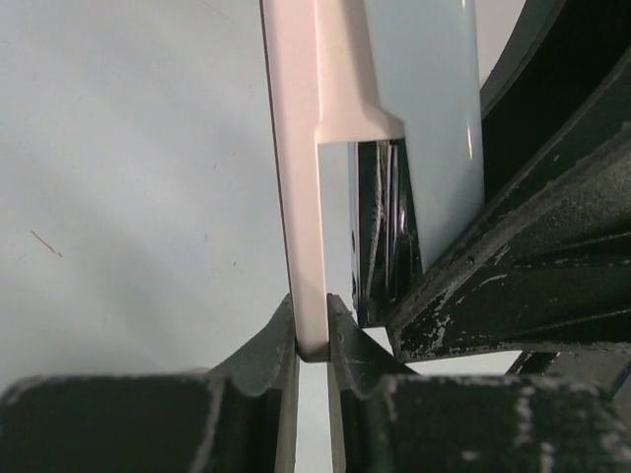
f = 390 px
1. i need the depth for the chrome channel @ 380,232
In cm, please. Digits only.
10.2
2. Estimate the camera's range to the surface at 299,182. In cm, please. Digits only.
8.6
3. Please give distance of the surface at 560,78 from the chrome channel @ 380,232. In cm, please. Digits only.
5.7
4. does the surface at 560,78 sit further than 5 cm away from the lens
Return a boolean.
true
